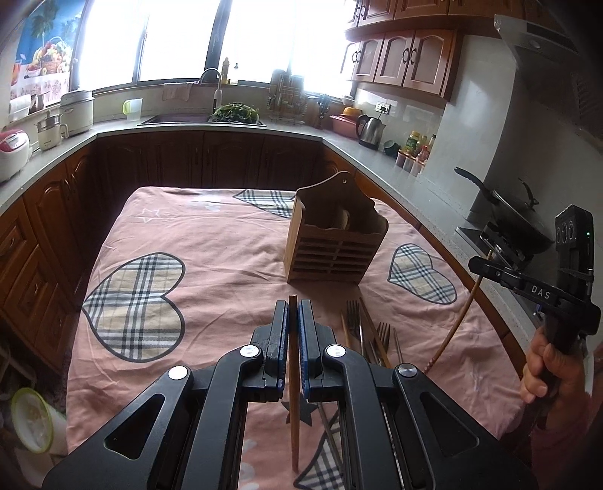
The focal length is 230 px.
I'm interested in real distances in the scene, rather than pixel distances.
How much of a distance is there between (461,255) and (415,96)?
110.2cm

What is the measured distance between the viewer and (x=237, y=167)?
1.33 meters

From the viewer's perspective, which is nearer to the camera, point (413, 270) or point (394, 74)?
point (413, 270)

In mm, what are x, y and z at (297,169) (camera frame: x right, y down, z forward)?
(49, -497, 1423)

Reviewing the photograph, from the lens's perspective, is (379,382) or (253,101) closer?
(379,382)

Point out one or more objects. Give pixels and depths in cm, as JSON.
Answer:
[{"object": "table", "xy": [226, 241], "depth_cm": 43.9}, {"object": "wooden holder", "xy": [334, 241], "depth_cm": 35.1}]

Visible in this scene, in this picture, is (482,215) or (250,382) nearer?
(250,382)

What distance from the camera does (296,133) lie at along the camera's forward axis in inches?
50.14

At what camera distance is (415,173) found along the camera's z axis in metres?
1.07

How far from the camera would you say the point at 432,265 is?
50.9cm

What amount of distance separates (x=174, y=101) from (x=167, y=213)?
1.46 meters

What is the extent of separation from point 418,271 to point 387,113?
1512mm

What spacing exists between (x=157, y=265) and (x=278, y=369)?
35.7 cm

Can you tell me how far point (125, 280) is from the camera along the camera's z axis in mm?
305

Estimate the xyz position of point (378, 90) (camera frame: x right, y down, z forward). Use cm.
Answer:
(69.5, -123.0, 142.3)

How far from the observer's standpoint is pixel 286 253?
0.41 metres

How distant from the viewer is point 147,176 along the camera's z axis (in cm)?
117.5

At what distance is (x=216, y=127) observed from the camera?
1128 millimetres
